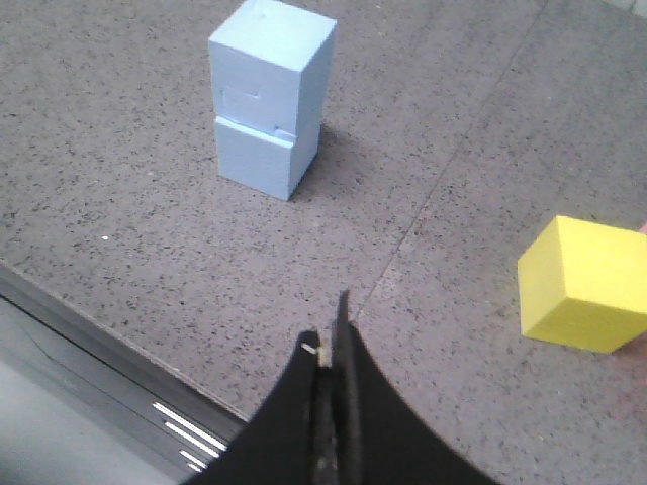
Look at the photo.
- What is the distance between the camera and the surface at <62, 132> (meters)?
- 0.396 m
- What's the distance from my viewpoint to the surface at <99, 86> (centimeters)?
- 43.0 cm
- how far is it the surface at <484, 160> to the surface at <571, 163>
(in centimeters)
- 8.0 cm
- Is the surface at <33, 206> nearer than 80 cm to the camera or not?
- yes
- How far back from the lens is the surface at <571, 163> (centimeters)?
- 44.2 cm
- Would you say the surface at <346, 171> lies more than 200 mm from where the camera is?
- yes
